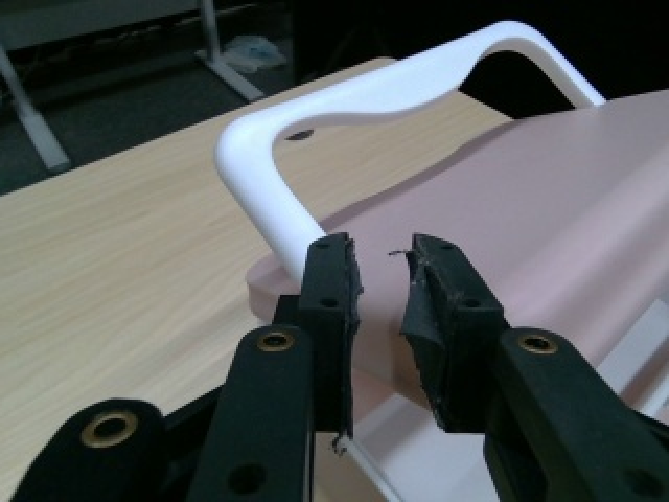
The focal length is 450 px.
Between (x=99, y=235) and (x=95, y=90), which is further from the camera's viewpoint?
(x=95, y=90)

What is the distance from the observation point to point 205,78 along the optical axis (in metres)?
1.97

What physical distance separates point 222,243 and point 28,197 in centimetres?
21.8

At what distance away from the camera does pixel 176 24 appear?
2.29 meters

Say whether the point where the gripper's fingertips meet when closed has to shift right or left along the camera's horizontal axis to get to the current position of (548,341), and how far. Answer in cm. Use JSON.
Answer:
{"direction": "right", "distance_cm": 2.1}

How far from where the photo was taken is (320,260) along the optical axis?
95 millimetres

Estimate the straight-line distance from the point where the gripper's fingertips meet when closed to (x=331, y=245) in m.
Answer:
0.02

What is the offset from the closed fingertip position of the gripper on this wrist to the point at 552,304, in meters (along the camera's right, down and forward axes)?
(0.042, 0.007, -0.001)

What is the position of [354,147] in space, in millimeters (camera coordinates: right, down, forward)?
(25, -126, 552)

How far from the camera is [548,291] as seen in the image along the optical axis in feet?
0.37

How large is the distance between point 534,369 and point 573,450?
1.5 centimetres

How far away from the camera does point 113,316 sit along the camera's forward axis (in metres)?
0.37

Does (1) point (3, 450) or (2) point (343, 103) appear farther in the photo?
(1) point (3, 450)

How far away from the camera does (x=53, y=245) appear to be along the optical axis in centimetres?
42.5

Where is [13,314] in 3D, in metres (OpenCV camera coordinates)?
(-0.264, 0.052, 0.373)

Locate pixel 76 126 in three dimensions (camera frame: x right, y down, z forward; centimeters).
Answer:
(-95.9, -46.3, 168.4)

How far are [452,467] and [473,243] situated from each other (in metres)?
0.20

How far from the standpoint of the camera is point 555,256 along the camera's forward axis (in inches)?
5.03

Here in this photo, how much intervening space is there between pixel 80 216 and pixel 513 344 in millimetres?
478

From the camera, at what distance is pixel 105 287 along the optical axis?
1.295 ft

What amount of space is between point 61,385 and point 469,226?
12.48 inches

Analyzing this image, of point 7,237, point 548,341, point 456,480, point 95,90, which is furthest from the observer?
point 95,90

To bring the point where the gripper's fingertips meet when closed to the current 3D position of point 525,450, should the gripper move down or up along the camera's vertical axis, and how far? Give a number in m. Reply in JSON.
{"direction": "down", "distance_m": 0.025}

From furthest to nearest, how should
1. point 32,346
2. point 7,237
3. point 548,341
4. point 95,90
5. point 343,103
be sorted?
point 95,90 > point 7,237 > point 32,346 > point 343,103 > point 548,341

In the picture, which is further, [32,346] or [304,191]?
[304,191]

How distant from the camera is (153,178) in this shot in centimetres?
49.6

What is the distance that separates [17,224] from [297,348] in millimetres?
482
